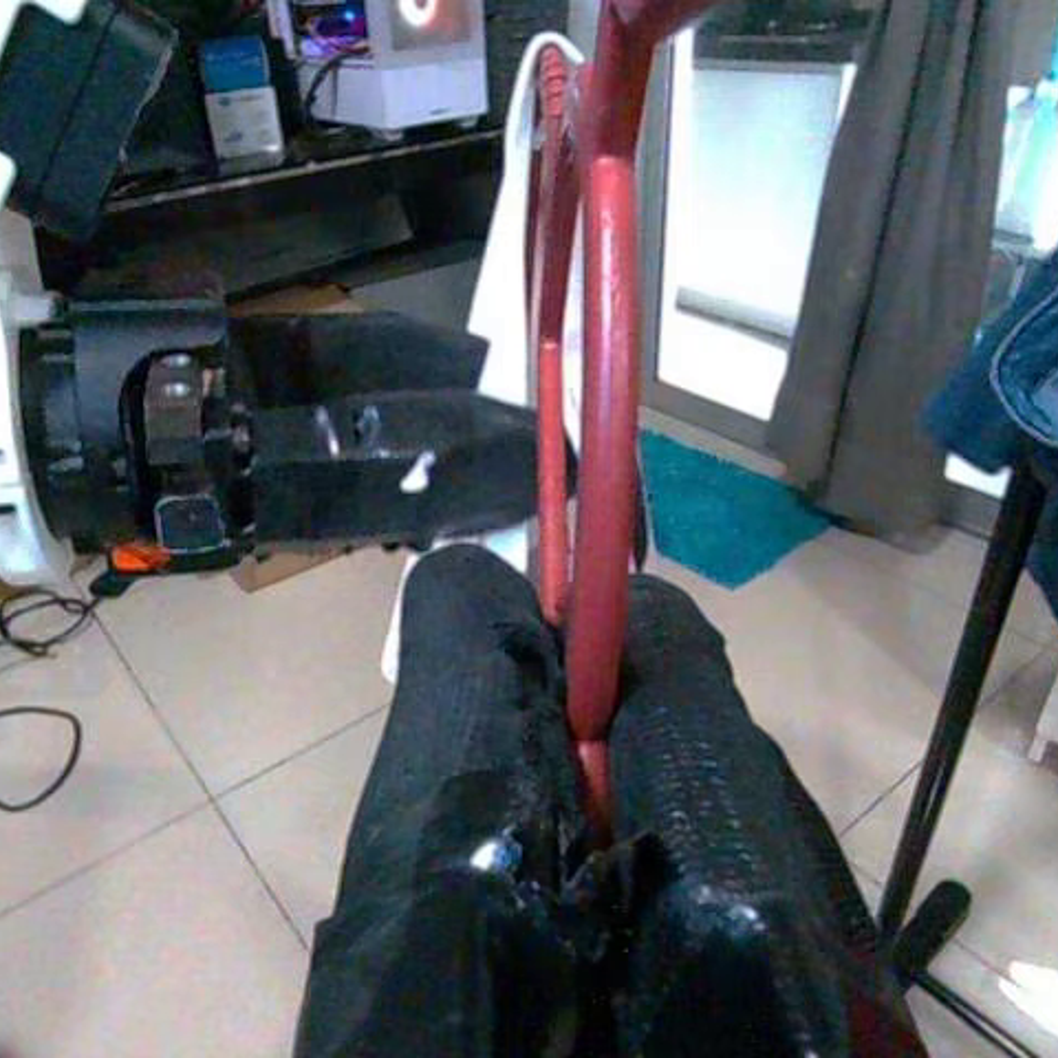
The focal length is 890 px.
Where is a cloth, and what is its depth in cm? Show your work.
Position in the image: (891, 309)
Endpoints: (816, 241), (985, 275)
Size in pixels = sqrt((985 - 816)^2 + (275 - 241)^2) = 172 px
True size: about 21.8 cm
Distance from the camera = focal length * true size / size in pixels = 890 * 21.8 / 172 = 112.8 cm
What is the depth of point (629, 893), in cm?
6.0
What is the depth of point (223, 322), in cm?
17.1
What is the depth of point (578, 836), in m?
0.065
